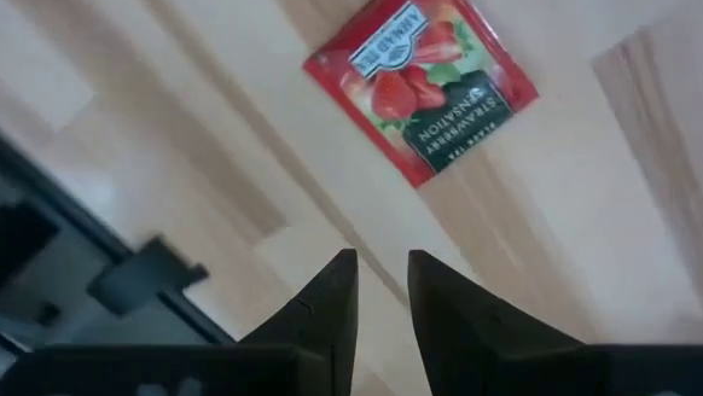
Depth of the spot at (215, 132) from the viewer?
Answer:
~178 millimetres
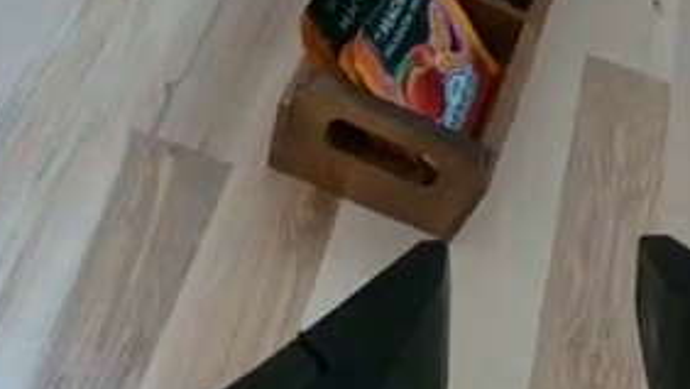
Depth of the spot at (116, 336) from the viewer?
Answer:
~284 millimetres
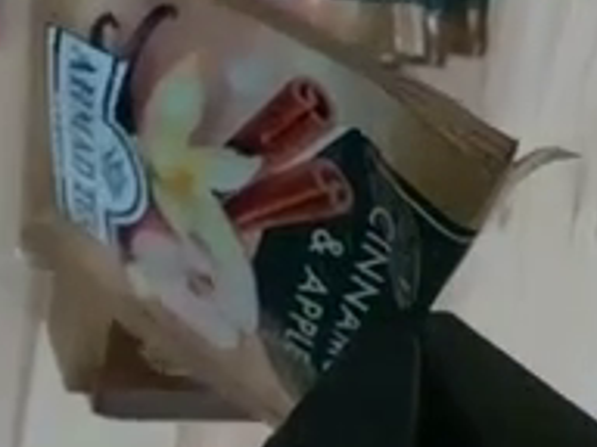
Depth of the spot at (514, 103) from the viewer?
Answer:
~314 millimetres
